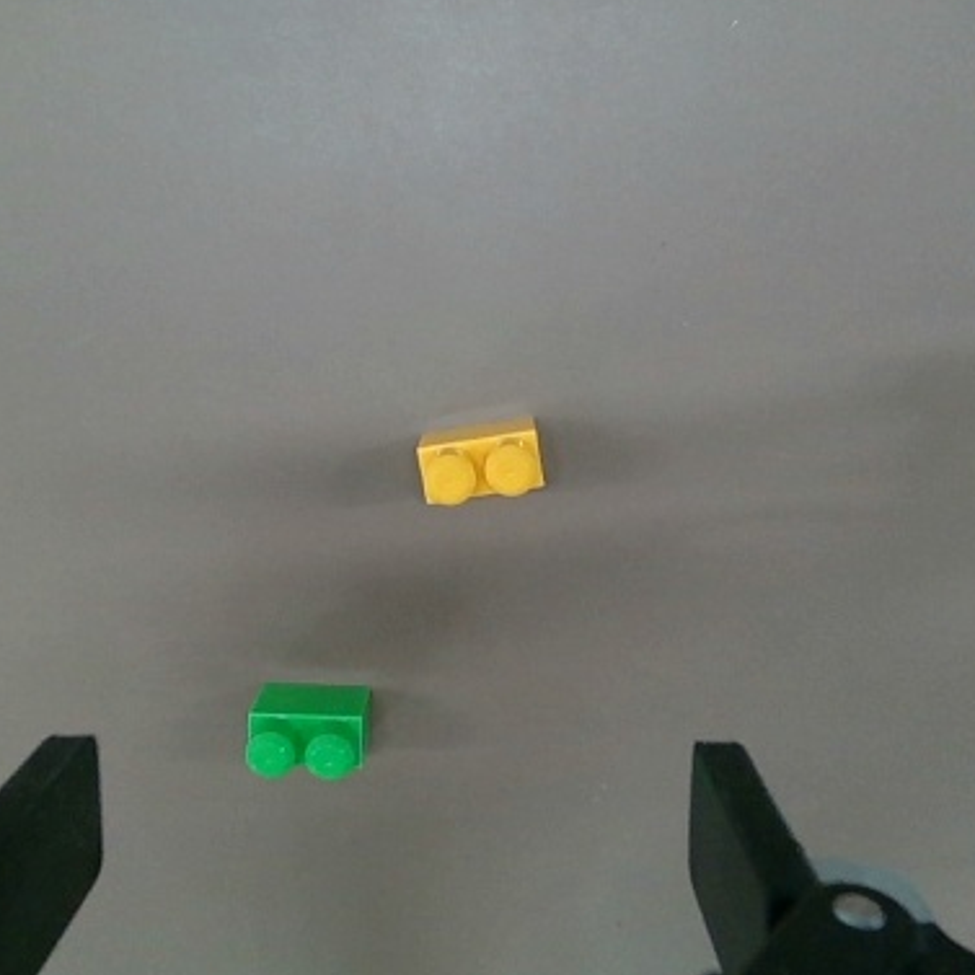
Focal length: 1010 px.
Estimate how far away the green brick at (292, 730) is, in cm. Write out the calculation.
True size ≈ 6.3 cm
Edges: (250, 729), (366, 734)
Apparent size = √((366 - 250)² + (734 - 729)²) = 116 px
Depth = focal length × true size / apparent size = 1010 × 6.3 / 116 = 54.9 cm
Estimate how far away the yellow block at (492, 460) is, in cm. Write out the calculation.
True size ≈ 6.0 cm
Edges: (422, 473), (539, 453)
Apparent size = √((539 - 422)² + (473 - 453)²) = 119 px
Depth = focal length × true size / apparent size = 1010 × 6.0 / 119 = 50.9 cm
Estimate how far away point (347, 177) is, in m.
0.532
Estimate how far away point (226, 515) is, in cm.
56.2
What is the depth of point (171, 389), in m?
0.551
